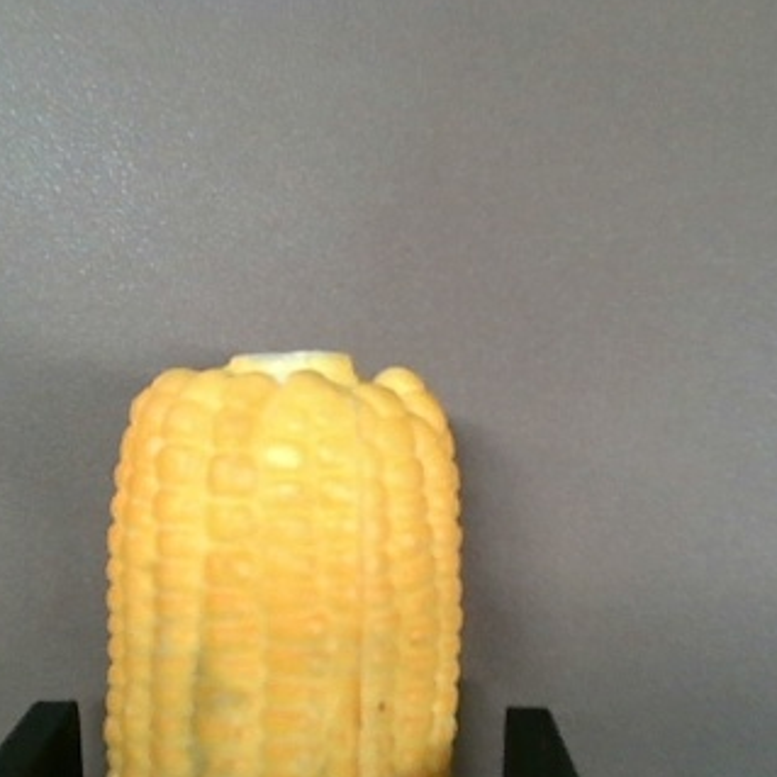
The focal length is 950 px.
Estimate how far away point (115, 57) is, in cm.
16.7
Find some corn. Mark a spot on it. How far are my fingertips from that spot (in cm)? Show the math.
Where the fingertips would meet: pixel (299, 746), depth: about 16.4 cm
Corn: pixel (283, 571), depth: about 12.0 cm
Ahead = object depth - fingertip depth = 12.0 - 16.4 = -4.4 cm
Right of the fingertips: about 0.1 cm
Down from the fingertips: about -3.8 cm
Total distance = sqrt(ahead^2 + right^2 + down^2) = sqrt((-4.4)^2 + 0.1^2 + (-3.8)^2) = 5.8 cm
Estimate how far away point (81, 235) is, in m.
0.167
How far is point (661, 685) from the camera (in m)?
0.163
